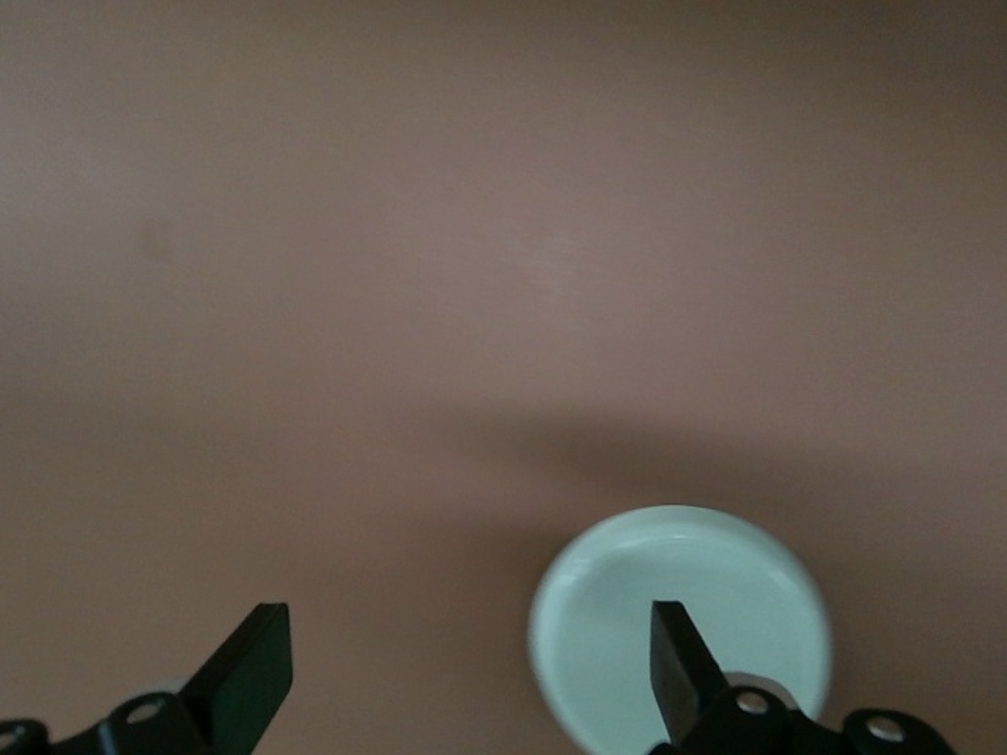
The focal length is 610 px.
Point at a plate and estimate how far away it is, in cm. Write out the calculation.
Position in the image: (749, 596)
Endpoints: (531, 656), (817, 593)
Size in the image = sqrt((817 - 531)^2 + (656 - 593)^2) = 293 px
Real size: about 18.0 cm
Depth = focal length * real size / size in the image = 610 * 18.0 / 293 = 37.5 cm
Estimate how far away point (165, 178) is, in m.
0.414
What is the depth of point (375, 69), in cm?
38.7
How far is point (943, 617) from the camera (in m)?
0.362
